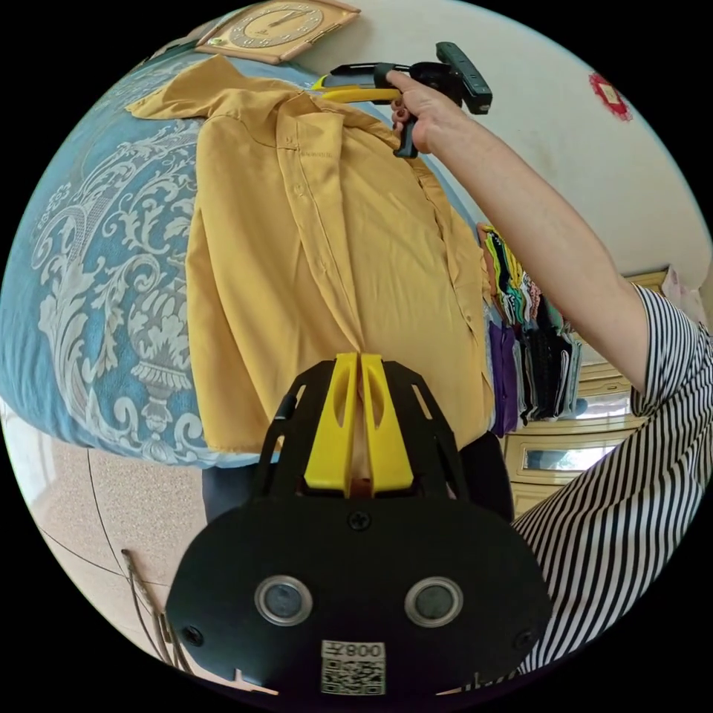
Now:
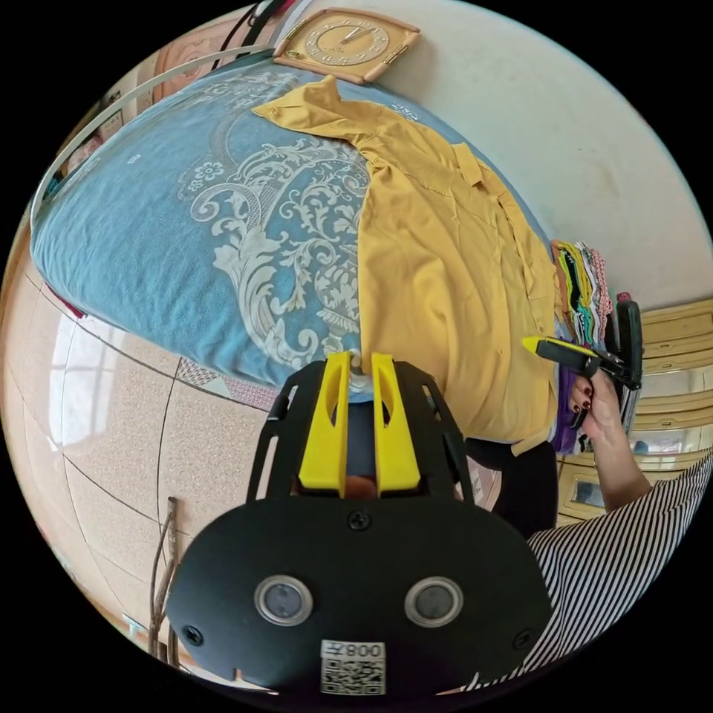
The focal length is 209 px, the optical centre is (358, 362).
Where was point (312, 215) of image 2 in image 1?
[139, 223]
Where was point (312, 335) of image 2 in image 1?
[128, 405]
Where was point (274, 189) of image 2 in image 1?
[106, 199]
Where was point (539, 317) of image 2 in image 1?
[466, 305]
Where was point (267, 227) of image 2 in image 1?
[86, 256]
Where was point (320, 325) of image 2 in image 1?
[136, 388]
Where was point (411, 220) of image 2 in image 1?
[285, 203]
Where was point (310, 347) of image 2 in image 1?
[129, 422]
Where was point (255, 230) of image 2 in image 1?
[73, 265]
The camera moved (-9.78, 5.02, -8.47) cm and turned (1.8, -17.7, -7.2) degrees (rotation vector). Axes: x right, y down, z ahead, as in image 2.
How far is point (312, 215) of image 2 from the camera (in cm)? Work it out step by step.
Match in image 1: (139, 223)
Lens distortion: too large to triangulate
Estimated depth ≈ 26.1 cm
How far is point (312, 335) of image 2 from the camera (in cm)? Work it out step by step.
Match in image 1: (128, 405)
Lens distortion: too large to triangulate
Estimated depth ≈ 24.3 cm
